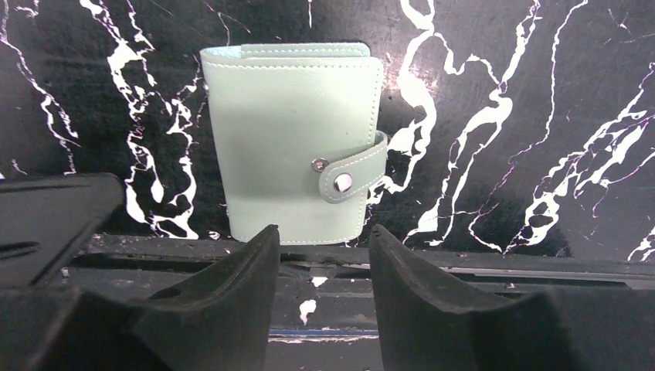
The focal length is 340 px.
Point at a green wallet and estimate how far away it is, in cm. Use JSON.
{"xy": [294, 92], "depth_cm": 14.7}
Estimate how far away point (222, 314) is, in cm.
6.2
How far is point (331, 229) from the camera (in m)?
0.192
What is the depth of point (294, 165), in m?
0.168
